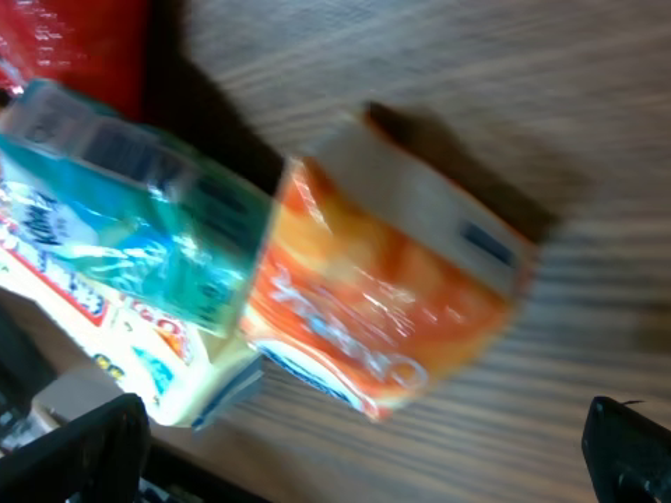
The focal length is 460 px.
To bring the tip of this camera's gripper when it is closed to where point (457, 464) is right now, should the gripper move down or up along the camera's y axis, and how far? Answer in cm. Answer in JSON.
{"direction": "down", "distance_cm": 4.4}

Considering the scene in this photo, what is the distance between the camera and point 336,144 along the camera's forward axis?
0.305ft

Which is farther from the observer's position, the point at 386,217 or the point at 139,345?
the point at 139,345

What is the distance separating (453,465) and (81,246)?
14.5 centimetres

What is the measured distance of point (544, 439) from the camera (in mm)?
130

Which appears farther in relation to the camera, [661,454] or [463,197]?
[463,197]

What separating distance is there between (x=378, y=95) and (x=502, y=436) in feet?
0.36

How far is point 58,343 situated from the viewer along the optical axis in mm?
415

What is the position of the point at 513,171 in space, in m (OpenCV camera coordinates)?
(0.037, -0.017, 0.091)

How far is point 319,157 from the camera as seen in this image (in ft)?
0.29

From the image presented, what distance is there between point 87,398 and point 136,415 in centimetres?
45.8

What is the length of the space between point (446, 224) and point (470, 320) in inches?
0.76

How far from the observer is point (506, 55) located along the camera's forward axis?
0.263ft

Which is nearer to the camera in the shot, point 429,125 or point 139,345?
point 429,125

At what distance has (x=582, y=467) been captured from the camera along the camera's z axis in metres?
0.13

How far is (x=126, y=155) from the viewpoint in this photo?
4.62 inches

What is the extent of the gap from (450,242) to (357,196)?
20 millimetres

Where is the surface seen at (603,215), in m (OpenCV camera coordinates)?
(0.053, -0.007, 0.085)

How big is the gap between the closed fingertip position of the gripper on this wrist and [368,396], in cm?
1.9

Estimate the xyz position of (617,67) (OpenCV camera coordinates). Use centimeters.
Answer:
(4.7, -3.0, 7.1)

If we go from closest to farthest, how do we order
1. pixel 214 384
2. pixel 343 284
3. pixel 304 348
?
1. pixel 343 284
2. pixel 304 348
3. pixel 214 384

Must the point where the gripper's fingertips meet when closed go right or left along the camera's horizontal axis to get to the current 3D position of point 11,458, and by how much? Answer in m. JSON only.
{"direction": "left", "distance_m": 0.053}

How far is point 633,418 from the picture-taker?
77 mm

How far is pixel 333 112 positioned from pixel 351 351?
5.7 cm

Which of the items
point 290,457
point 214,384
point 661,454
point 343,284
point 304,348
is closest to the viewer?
point 661,454

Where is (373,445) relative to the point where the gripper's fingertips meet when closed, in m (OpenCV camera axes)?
(0.010, 0.047, 0.097)

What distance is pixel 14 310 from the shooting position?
43.6 centimetres
